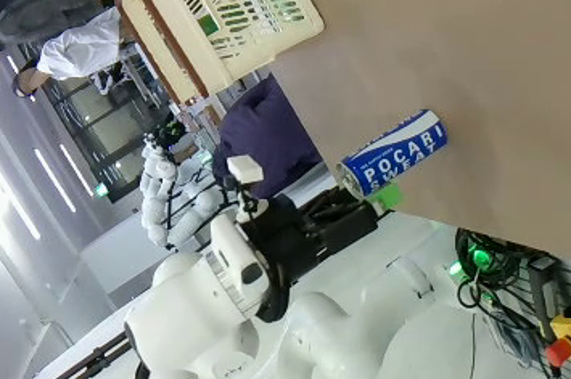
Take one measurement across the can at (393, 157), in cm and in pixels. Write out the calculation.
True size ≈ 5.2 cm
Endpoints: (379, 135), (403, 172)
Size in the image = √((403 - 379)² + (172 - 135)²) = 44 px
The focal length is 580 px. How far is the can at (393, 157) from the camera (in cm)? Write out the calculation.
Depth = focal length × true size / size in the image = 580 × 5.2 / 44 = 68.5 cm
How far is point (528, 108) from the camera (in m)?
0.504
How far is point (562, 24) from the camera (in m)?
0.393
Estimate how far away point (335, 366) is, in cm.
100.4
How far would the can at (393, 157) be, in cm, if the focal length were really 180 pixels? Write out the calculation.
Depth = focal length × true size / size in the image = 180 × 5.2 / 44 = 21.3 cm
